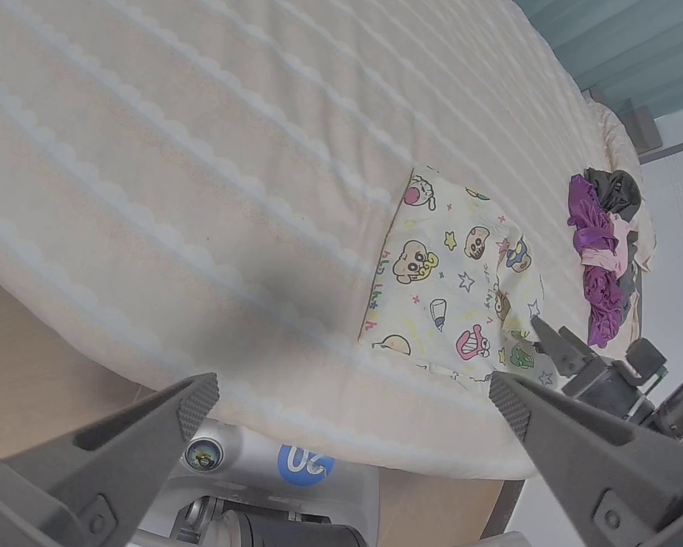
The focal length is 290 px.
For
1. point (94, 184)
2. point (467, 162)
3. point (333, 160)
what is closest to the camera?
point (94, 184)

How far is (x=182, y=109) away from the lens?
0.702ft

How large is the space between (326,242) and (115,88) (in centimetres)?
24.4

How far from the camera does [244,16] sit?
0.24 meters

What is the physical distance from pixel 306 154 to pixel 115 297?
210 mm

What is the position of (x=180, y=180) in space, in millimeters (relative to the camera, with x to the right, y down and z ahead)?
(-134, -74, 212)

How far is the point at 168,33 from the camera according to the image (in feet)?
0.67

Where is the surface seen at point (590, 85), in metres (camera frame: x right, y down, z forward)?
(1.394, -1.009, 1.056)

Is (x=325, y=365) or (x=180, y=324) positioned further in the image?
(x=325, y=365)

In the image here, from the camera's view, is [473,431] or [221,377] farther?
[473,431]

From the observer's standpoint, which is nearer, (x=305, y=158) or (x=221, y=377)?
(x=221, y=377)

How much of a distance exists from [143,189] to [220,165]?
68 mm

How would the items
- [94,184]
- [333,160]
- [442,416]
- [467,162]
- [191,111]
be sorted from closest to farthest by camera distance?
[94,184] → [191,111] → [333,160] → [442,416] → [467,162]

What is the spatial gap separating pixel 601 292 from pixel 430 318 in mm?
601

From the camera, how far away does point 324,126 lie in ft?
0.92

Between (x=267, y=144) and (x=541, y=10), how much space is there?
1567 millimetres

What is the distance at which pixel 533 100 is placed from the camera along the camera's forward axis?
21.74 inches

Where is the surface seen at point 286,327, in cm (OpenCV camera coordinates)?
(-4.7, 4.6, 24.5)

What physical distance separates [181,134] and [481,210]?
32.2cm

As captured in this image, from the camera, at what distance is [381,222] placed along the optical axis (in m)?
0.30

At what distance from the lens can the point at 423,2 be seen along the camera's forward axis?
0.40 metres

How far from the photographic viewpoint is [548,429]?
2.51 inches

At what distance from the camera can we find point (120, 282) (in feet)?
0.62
